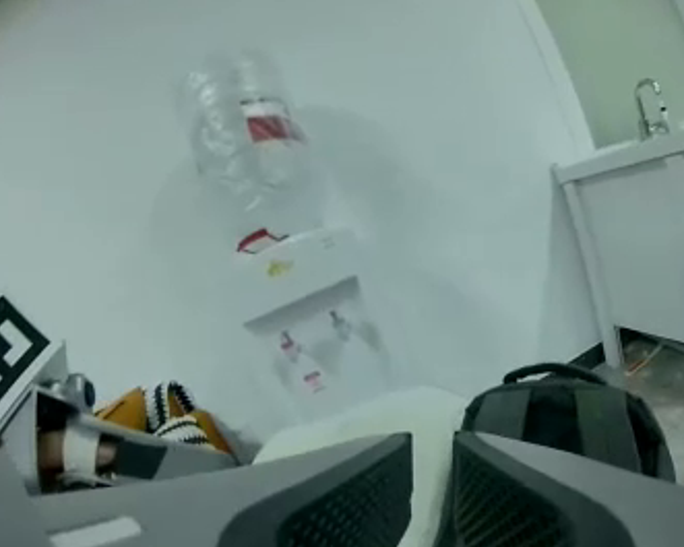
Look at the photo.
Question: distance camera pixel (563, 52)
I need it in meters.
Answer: It's about 0.989 m away.

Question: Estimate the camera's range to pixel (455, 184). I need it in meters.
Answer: About 0.913 m from the camera.

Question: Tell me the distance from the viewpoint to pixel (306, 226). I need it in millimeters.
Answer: 737 mm, roughly.

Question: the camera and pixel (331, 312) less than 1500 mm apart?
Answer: yep

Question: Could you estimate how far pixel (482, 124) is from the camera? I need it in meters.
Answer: It's roughly 0.896 m from the lens.

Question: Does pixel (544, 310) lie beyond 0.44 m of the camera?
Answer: yep

